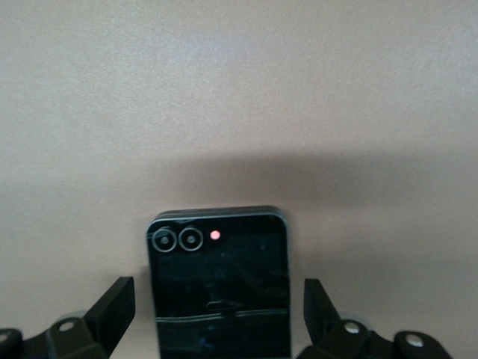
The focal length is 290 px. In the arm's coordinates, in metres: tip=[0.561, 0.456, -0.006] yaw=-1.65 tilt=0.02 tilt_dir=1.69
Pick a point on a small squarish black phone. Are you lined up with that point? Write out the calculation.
Small squarish black phone: pixel (218, 288)
Spot straight below the gripper: (221, 286)
Offset right in the image ≈ 0.000 m
Offset up in the image ≈ 0.008 m
Image right, in the arm's axes = (cos(yaw), sin(yaw)) = (cos(-1.65), sin(-1.65)) = (-0.079, -0.997)
Image up, in the arm's axes = (-sin(yaw), cos(yaw)) = (0.997, -0.079)
Move = offset right · image right + offset up · image up = 0.000 · (-0.079, -0.997) + 0.008 · (0.997, -0.079) = (0.008, -0.001) m
New position = tip + move = (0.561, 0.456) + (0.008, -0.001) = (0.569, 0.455) m
Length of the move = √(0.008² + (-0.001)²) = 0.008 m
Lined up (within 0.02 m)? 0.008 < 0.02, so yes
